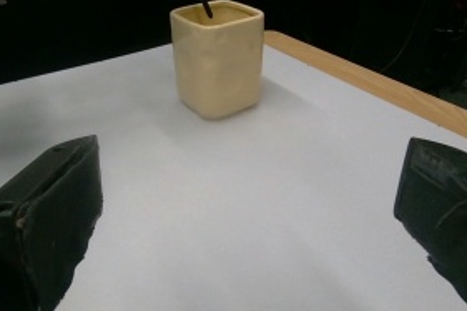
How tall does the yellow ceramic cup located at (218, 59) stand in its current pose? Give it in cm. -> It's 11.2 cm tall.
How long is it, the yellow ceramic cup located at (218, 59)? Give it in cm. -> Best guess, 13.7 cm.
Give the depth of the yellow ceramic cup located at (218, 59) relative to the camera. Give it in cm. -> The yellow ceramic cup located at (218, 59) sits about 36.4 cm away.
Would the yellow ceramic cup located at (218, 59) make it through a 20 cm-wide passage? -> yes
